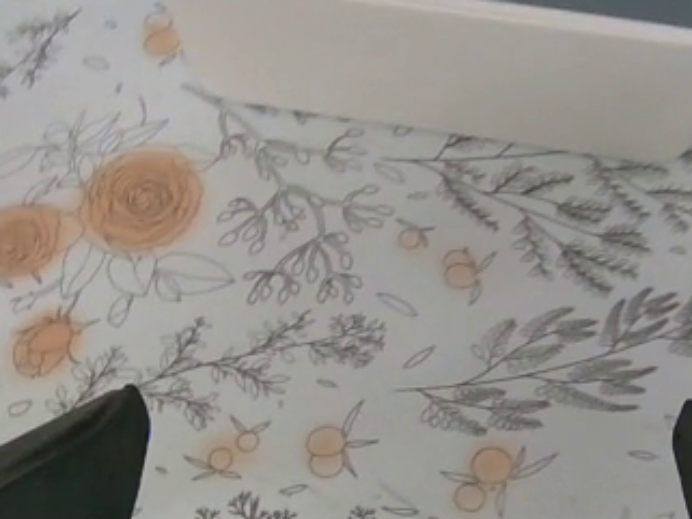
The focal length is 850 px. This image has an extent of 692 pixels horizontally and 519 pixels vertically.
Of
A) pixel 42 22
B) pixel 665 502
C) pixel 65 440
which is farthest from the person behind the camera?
pixel 42 22

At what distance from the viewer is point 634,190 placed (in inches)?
10.69

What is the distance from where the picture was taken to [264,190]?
0.284 meters

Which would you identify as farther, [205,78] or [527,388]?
[205,78]

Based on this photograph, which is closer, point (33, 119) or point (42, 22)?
point (33, 119)

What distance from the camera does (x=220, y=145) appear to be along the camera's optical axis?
293 millimetres

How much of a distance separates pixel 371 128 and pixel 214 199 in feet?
0.190

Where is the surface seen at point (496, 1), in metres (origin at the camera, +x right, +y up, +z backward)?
(0.042, 0.072, -0.237)

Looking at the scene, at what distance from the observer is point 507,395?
24.4cm

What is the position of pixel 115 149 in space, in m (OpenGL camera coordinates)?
(-0.077, 0.037, -0.296)

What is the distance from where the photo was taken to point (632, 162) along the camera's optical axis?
10.88 inches

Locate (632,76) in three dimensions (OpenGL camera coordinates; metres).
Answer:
(0.083, 0.053, -0.243)

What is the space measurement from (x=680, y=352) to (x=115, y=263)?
177mm

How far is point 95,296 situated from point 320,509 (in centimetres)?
9.9

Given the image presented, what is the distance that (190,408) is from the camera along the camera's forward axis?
0.825ft

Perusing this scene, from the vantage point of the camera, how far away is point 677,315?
0.251 metres

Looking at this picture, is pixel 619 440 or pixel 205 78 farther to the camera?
pixel 205 78

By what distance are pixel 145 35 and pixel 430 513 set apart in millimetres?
199

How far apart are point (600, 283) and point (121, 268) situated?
0.150 m

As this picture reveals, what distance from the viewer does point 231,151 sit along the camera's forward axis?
292mm

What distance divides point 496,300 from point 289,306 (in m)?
0.064

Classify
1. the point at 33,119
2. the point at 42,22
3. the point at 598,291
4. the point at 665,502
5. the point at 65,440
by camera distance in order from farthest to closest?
the point at 42,22 → the point at 33,119 → the point at 598,291 → the point at 665,502 → the point at 65,440

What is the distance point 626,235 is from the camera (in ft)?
0.868
